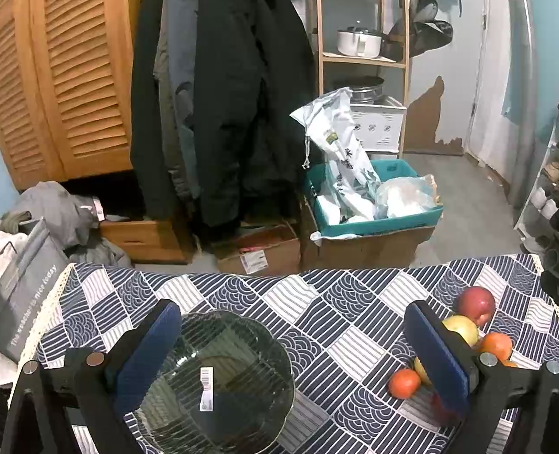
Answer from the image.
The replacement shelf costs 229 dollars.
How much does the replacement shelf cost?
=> 229 dollars
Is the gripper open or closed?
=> The gripper is open.
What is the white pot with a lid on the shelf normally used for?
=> Cooking food
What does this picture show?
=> A gripper is over a table with a patterned cloth, a dark round dish and some fruit, with hanging clothes, shelves and boxes in the room behind.
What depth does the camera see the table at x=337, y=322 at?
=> approximately 0.412 metres
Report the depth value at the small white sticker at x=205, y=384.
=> approximately 0.352 metres
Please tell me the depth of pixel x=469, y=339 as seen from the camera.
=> approximately 0.316 metres
